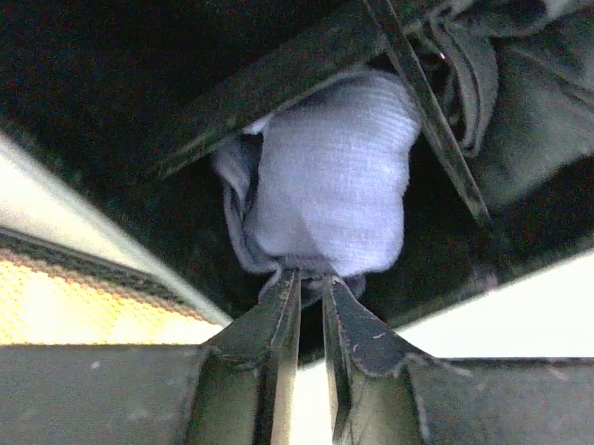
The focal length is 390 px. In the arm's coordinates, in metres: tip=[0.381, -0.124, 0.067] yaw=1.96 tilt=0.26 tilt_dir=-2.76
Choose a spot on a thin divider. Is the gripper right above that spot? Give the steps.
Thin divider: pixel (427, 119)
Going straight down, the gripper lands at: (309, 279)
Error right in the image ≈ 0.034 m
Error up in the image ≈ 0.063 m
Image right, in the arm's axes = (cos(yaw), sin(yaw)) = (cos(1.96), sin(1.96)) = (-0.379, 0.925)
Image up, in the arm's axes = (-sin(yaw), cos(yaw)) = (-0.925, -0.379)
Move = error right × image right + error up × image up = 0.034 × (-0.379, 0.925) + 0.063 × (-0.925, -0.379) = (-0.071, 0.008) m
New position = tip + move = (0.381, -0.124) + (-0.071, 0.008) = (0.310, -0.116) m
Length of the move = √((-0.071)² + 0.008²) = 0.071 m
Lined up (within 0.02 m)? 0.071 ≥ 0.02, so no
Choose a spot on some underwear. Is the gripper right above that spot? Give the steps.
Underwear: pixel (542, 100)
Going straight down, the gripper lands at: (309, 279)
Error right in the image ≈ 0.068 m
Error up in the image ≈ 0.066 m
Image right, in the arm's axes = (cos(yaw), sin(yaw)) = (cos(1.96), sin(1.96)) = (-0.379, 0.925)
Image up, in the arm's axes = (-sin(yaw), cos(yaw)) = (-0.925, -0.379)
Move = error right × image right + error up × image up = 0.068 × (-0.379, 0.925) + 0.066 × (-0.925, -0.379) = (-0.087, 0.038) m
New position = tip + move = (0.381, -0.124) + (-0.087, 0.038) = (0.294, -0.086) m
Length of the move = √((-0.087)² + 0.038²) = 0.095 m
Lined up (within 0.02 m)? 0.095 ≥ 0.02, so no
